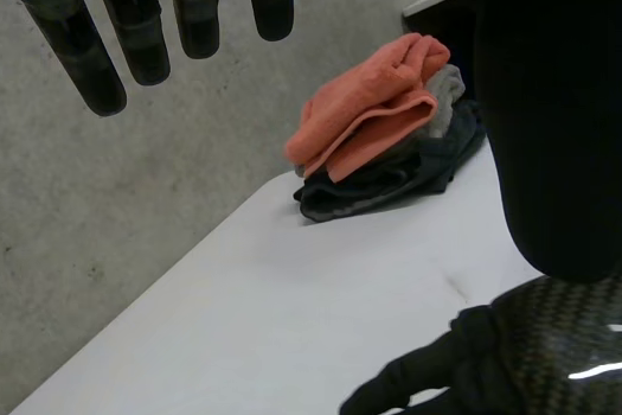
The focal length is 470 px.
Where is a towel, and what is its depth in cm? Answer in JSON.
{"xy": [366, 109], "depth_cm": 56.3}
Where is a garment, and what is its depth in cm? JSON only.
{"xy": [422, 172], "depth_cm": 54.0}
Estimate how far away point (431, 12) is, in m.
1.73
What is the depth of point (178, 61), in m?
0.85
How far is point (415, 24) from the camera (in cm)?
168.0
